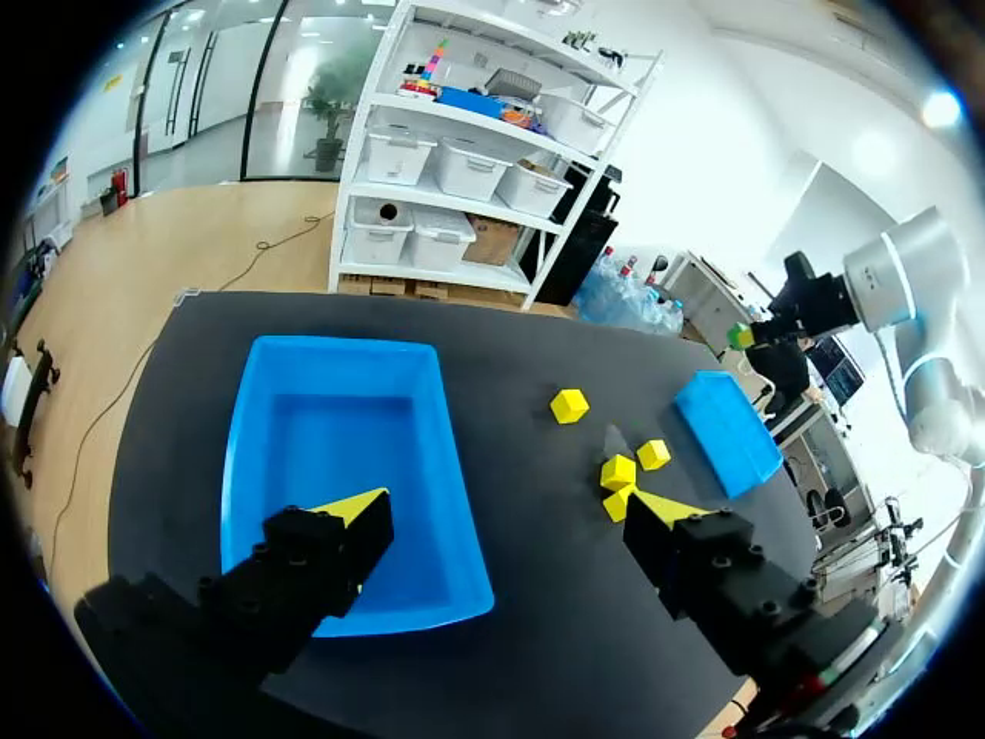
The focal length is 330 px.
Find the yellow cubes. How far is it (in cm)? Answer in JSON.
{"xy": [570, 404], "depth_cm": 38.3}
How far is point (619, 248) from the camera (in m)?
2.191
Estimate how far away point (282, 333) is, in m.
0.311
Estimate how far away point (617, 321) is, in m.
1.895
